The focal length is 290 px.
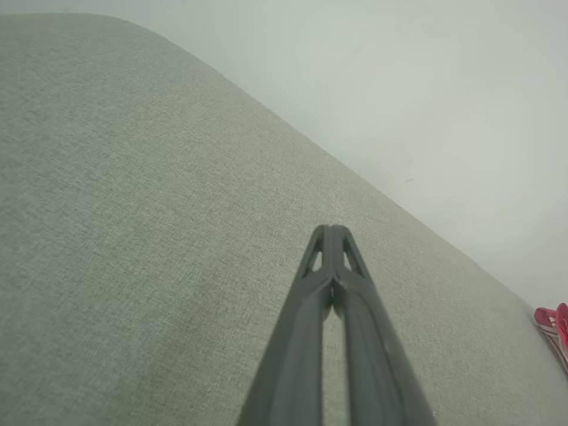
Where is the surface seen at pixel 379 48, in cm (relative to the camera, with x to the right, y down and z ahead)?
(18.0, -31.1, 52.9)

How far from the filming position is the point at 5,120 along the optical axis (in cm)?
20.2

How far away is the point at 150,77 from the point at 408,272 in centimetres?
35.9

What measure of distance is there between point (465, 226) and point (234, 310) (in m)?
0.699

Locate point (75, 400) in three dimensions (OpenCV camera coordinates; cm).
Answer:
(-9.4, 8.5, 13.2)

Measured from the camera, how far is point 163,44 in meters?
0.428

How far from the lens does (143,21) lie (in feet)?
1.928

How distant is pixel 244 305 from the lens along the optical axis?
0.641 feet

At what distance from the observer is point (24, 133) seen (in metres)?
0.203

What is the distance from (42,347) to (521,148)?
2.563 feet

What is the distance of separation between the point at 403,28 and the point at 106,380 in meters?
0.632

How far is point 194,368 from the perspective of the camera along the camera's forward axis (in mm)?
161

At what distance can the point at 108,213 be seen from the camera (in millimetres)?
193

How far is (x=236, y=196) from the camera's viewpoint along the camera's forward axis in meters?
0.257

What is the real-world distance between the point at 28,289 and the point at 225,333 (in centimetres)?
10.1

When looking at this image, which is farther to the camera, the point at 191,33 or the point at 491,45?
the point at 191,33

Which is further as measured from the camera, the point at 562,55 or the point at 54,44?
the point at 562,55

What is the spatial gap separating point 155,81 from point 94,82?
67 mm

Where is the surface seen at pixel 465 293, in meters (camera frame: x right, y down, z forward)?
(0.256, 0.114, 0.369)

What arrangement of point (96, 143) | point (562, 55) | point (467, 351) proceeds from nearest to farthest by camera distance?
1. point (96, 143)
2. point (467, 351)
3. point (562, 55)

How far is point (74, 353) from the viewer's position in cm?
14.1

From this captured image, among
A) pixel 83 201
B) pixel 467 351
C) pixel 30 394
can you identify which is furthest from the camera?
pixel 467 351

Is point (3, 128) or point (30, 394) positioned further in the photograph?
point (3, 128)
